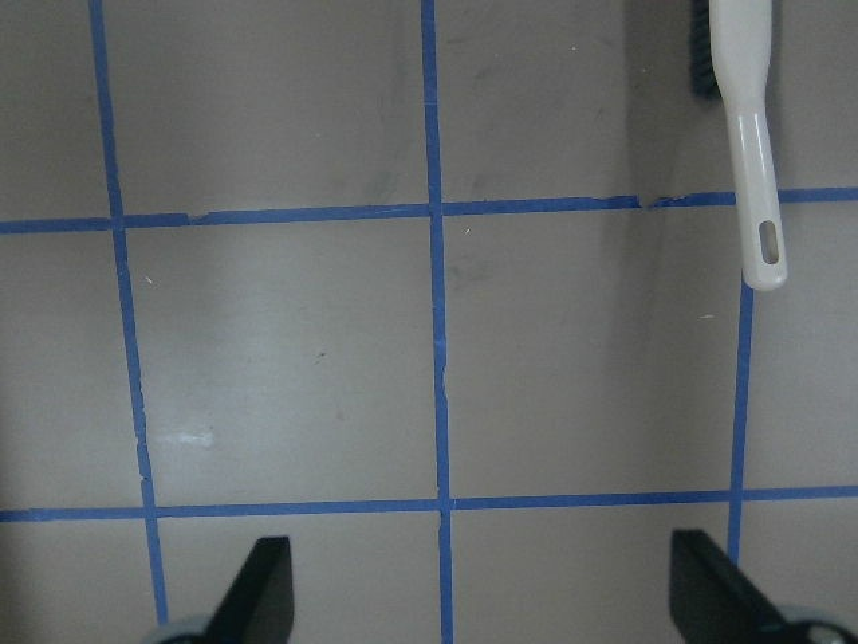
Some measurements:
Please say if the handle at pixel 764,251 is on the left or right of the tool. right
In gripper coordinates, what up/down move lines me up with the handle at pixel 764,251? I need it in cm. up by 7.9 centimeters
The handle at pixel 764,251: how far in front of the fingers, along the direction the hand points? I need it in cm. about 24.3 centimeters
